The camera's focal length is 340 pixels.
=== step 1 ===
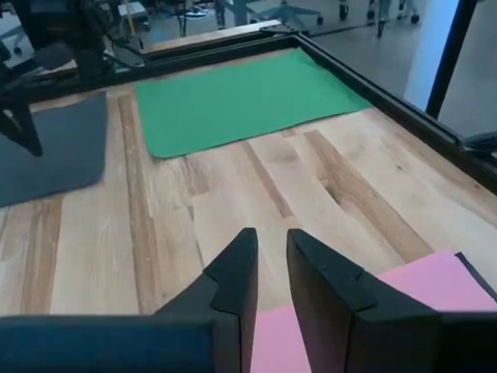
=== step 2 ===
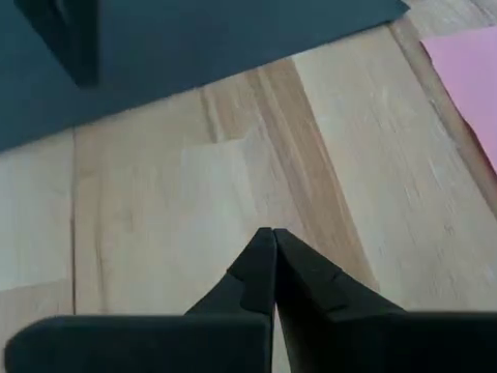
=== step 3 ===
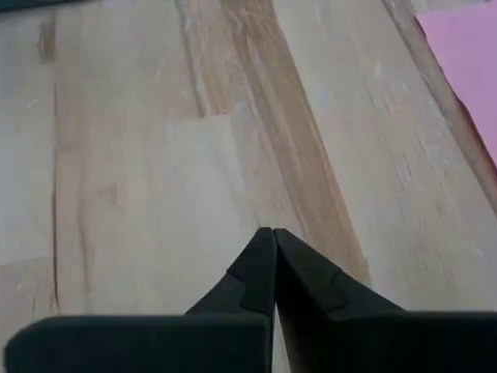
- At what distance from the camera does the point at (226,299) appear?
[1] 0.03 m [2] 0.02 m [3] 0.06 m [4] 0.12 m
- [3]
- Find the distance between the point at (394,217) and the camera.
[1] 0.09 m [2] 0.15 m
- [2]
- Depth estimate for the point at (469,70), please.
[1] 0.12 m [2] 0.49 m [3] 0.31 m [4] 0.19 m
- [4]
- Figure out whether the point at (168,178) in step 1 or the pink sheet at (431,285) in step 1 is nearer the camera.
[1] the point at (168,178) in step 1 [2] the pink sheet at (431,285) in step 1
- [2]
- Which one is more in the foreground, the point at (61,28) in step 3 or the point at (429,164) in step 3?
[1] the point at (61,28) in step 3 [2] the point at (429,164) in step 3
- [2]
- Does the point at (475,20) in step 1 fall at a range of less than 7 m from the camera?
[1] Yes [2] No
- [1]
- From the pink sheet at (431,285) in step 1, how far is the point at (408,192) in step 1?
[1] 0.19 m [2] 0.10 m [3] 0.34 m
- [2]
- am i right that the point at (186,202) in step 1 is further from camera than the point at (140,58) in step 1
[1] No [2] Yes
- [1]
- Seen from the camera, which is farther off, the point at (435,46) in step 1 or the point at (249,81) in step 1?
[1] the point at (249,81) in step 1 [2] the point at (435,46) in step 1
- [2]
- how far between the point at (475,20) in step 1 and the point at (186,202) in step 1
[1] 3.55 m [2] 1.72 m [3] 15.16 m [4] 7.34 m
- [1]
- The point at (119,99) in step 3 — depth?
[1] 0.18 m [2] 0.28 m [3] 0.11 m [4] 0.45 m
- [1]
